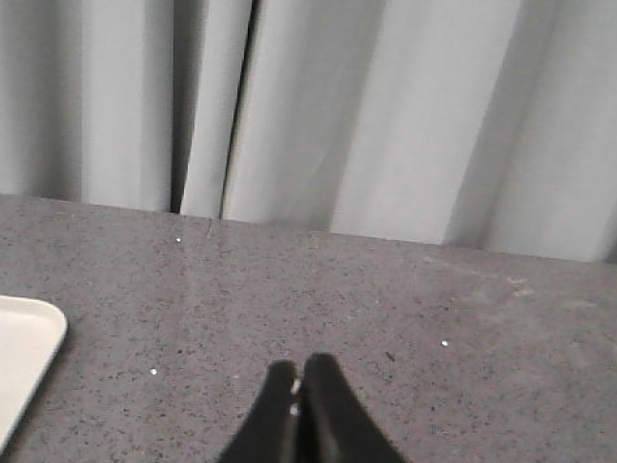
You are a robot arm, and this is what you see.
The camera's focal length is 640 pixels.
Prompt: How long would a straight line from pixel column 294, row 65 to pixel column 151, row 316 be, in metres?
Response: 0.260 m.

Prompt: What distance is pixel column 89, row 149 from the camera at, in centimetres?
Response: 65.4 cm.

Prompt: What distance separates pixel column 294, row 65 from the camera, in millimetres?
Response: 592 mm.

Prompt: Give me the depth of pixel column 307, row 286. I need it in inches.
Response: 22.9 in.

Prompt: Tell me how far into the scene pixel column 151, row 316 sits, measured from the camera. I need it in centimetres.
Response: 51.3 cm.

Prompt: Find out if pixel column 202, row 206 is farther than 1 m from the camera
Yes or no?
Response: No.

